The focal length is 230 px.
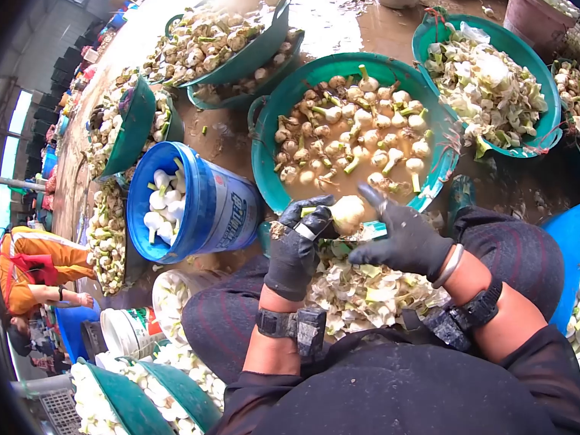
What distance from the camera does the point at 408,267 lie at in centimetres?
23.1

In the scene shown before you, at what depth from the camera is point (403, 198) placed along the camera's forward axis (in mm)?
550

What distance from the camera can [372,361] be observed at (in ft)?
0.847

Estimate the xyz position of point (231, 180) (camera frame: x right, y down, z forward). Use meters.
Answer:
(-0.175, -0.107, 0.673)

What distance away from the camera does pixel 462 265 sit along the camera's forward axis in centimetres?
19.2

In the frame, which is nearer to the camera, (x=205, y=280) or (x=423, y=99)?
(x=423, y=99)

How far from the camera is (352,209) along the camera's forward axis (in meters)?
0.287

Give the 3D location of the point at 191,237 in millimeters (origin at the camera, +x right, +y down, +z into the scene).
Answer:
(-238, 49, 528)

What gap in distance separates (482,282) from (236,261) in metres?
0.802

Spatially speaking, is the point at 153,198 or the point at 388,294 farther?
the point at 153,198

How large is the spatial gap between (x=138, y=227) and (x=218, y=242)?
27.3cm

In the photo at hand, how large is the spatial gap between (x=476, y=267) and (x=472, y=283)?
0.019 meters

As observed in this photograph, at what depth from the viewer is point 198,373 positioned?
663mm

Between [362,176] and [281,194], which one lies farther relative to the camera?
[281,194]

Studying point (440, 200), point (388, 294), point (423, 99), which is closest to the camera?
point (388, 294)

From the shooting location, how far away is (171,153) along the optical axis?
627 mm

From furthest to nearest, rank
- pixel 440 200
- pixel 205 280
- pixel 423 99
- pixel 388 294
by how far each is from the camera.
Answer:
pixel 205 280 > pixel 440 200 > pixel 423 99 > pixel 388 294

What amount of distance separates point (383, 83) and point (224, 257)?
0.841 m

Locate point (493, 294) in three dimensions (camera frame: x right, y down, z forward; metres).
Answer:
(0.212, 0.086, 0.167)

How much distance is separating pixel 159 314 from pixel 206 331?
0.496 metres

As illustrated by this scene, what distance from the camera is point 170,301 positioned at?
2.208 ft

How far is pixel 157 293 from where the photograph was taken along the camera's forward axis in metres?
0.701

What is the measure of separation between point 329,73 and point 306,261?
646 millimetres
